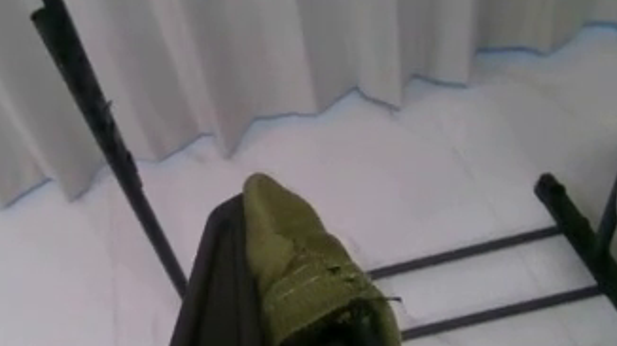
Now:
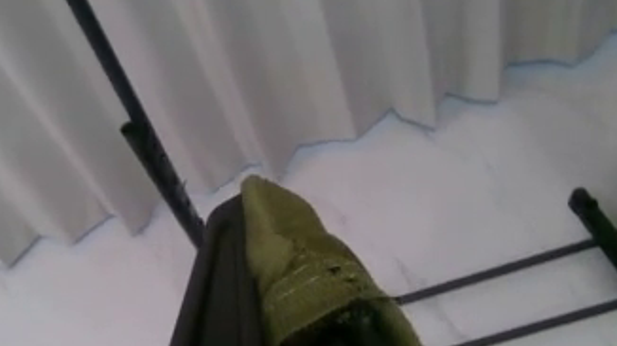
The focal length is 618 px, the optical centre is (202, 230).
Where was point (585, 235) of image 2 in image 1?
[550, 222]
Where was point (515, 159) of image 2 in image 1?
[481, 144]
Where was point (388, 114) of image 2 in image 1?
[352, 91]
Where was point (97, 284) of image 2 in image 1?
[26, 251]
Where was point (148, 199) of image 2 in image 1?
[90, 163]
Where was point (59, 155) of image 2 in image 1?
out of view
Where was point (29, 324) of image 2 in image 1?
out of view
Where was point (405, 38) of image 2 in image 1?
[375, 5]
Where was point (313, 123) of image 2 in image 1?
[272, 95]
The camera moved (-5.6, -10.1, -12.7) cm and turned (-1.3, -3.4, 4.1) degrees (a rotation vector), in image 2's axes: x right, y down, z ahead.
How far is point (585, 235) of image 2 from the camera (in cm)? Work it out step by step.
In image 1: (550, 222)
Lens distortion: small
Without the rotation = (550, 222) rotated by (1.3, 3.4, -4.1) degrees = (598, 180)
Disparity in y = 180 - 235 = -55 px
Pixels from centre = 180 - 230 = -50 px
Depth = (focal length * move down - pixels from centre * move ahead) / disparity = (618 * (-10.1) - (-50) * (-12.7)) / (-55) = (-6241.8 - 635) / (-55) = -6876.8 / (-55) = 125.0 cm
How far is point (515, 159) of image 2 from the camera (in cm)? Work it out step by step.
In image 1: (481, 144)
Lens distortion: small
Without the rotation = (481, 144) rotated by (1.3, 3.4, -4.1) degrees = (520, 105)
Disparity in y = 105 - 159 = -54 px
Pixels from centre = 105 - 230 = -125 px
Depth = (focal length * move down - pixels from centre * move ahead) / disparity = (618 * (-10.1) - (-125) * (-12.7)) / (-54) = (-6241.8 - 1587.5) / (-54) = -7829.3 / (-54) = 145.0 cm
